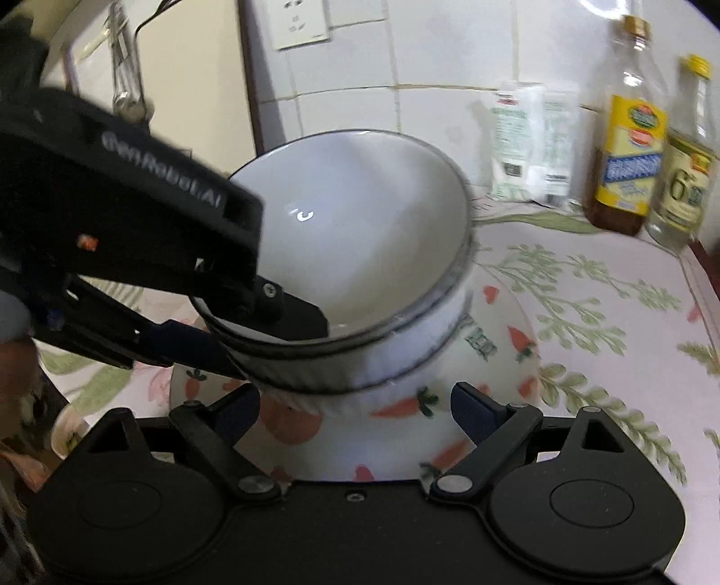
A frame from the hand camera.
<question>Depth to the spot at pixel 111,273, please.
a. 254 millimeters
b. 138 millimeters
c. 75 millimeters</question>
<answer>c. 75 millimeters</answer>
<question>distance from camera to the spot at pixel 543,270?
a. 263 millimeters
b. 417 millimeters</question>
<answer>a. 263 millimeters</answer>
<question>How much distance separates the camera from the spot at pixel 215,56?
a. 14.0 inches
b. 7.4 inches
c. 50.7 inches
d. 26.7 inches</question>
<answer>a. 14.0 inches</answer>
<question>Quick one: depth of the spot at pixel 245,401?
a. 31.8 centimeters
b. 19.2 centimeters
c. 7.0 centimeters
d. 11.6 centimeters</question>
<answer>d. 11.6 centimeters</answer>
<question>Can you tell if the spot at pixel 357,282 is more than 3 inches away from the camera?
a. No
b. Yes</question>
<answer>b. Yes</answer>
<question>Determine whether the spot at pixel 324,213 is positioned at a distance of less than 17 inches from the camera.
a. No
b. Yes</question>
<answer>b. Yes</answer>
